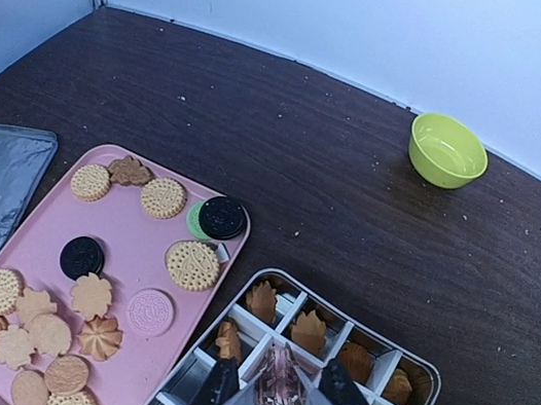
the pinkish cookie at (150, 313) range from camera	29.4 centimeters.
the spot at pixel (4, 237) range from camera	30.9 centimeters.
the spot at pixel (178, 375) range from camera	24.3 centimeters.
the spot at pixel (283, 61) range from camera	54.0 centimeters.
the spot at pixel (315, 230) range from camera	36.8 centimeters.
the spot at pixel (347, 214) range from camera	38.4 centimeters.
